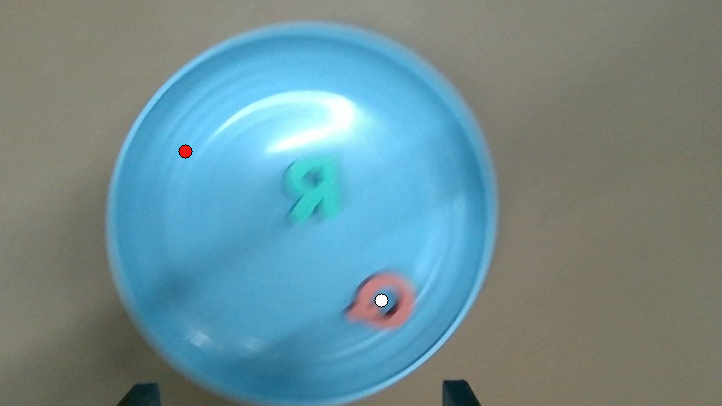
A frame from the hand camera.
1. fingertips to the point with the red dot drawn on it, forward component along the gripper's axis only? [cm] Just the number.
9.1
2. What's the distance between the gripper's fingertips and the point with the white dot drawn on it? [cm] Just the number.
11.7
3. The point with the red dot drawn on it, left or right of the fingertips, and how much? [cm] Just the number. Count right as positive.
-6.5
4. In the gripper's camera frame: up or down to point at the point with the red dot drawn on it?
up
